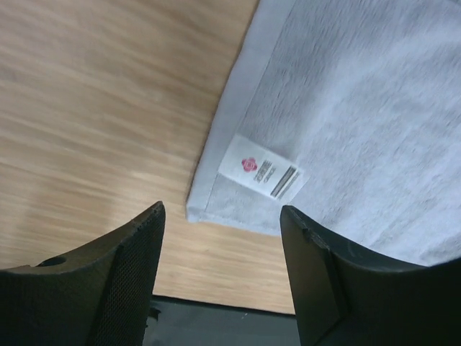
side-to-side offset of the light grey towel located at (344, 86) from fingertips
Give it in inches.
right: 2.7

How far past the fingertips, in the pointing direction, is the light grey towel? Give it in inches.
2.3

